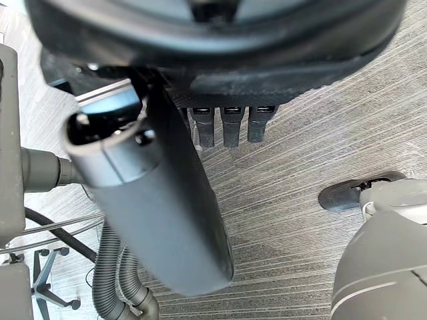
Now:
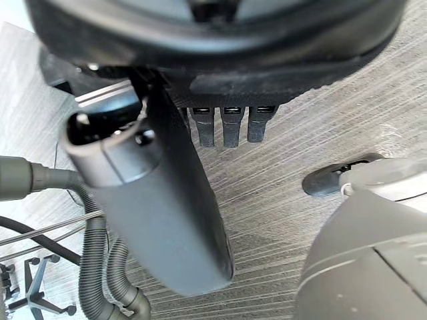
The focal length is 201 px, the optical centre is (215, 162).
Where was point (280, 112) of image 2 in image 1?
[298, 123]
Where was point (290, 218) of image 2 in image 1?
[303, 231]
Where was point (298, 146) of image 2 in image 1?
[316, 158]
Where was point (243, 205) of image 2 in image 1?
[256, 214]
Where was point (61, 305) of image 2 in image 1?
[65, 298]
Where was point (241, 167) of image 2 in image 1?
[255, 175]
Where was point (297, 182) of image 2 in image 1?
[313, 195]
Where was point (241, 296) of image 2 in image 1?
[248, 307]
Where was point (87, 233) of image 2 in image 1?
[104, 229]
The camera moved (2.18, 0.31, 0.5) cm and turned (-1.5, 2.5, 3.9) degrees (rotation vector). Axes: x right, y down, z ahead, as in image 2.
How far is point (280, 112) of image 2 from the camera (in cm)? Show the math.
In image 1: (298, 123)
Lens distortion: small
Without the rotation = (298, 123) rotated by (1.5, -2.5, -3.9) degrees = (285, 113)
Shift in x = 285 - 280 = 5 px, too small to triangulate
Depth ≈ 61.4 cm
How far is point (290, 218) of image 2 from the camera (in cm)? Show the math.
In image 1: (303, 231)
Lens distortion: small
Without the rotation = (303, 231) rotated by (1.5, -2.5, -3.9) degrees = (296, 218)
Shift in x = 296 - 290 = 6 px, too small to triangulate
Depth ≈ 60.4 cm
